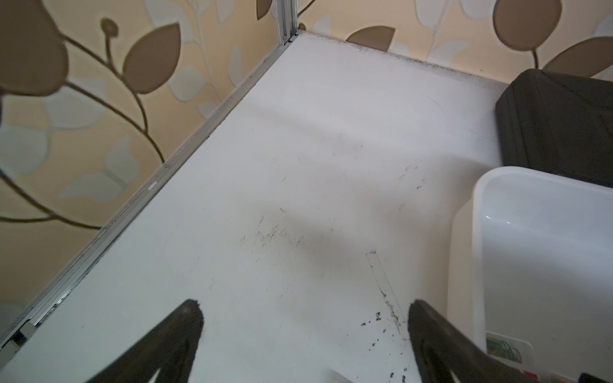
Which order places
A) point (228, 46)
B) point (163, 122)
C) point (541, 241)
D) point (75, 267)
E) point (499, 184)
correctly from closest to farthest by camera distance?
point (499, 184) < point (541, 241) < point (75, 267) < point (163, 122) < point (228, 46)

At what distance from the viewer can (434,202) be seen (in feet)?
0.904

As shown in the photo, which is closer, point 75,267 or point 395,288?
point 395,288

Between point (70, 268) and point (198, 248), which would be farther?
point (70, 268)

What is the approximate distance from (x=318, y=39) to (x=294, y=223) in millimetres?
405

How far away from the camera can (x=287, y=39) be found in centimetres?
51.2

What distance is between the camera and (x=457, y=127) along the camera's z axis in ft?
1.104

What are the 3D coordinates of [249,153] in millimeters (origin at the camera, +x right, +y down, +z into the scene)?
(-85, -53, 322)

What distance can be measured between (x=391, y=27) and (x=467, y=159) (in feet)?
0.977

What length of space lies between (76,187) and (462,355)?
397 millimetres

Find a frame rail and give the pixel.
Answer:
[132, 205]

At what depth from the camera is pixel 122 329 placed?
0.713ft

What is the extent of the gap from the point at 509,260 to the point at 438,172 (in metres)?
0.121

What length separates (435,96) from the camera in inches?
14.63

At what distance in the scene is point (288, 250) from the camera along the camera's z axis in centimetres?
25.1

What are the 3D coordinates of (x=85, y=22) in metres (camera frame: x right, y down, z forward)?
(-0.231, -0.164, 0.223)

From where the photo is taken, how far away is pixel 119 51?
0.844 ft

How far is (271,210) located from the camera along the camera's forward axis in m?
0.276
